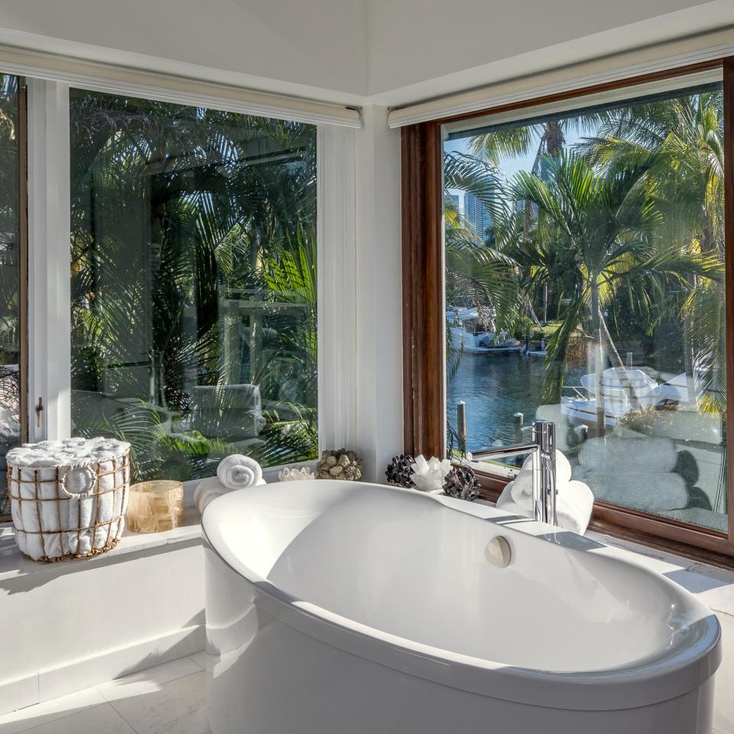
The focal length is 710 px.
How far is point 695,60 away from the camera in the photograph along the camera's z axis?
7.00 ft

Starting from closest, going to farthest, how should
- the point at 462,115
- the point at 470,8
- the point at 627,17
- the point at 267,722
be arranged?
the point at 267,722 < the point at 627,17 < the point at 470,8 < the point at 462,115

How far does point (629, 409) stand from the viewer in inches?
98.3

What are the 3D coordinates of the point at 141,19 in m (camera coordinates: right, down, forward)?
(-0.74, -1.14, 2.32)

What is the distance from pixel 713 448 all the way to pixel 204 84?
2183 millimetres

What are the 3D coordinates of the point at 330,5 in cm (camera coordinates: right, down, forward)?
(-14, -138, 270)

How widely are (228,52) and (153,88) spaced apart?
0.29 meters

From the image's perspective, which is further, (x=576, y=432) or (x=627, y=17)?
(x=576, y=432)

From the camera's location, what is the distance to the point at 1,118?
7.83 ft

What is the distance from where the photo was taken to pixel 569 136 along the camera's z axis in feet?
8.61

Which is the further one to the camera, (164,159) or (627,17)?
(164,159)

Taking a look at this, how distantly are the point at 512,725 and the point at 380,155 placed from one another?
236 cm

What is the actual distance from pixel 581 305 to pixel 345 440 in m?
1.18

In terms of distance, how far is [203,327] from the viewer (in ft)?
9.34

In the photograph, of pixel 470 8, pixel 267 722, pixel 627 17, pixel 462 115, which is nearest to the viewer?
pixel 267 722

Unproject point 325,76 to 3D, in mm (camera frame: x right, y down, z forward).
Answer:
(-160, -1120, 2723)

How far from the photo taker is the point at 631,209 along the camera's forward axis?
2461mm

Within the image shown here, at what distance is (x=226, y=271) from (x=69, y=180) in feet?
2.20

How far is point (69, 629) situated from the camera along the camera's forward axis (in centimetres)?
229

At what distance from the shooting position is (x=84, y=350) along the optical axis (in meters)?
2.57

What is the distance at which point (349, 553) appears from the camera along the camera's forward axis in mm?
2400

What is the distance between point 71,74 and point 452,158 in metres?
1.50
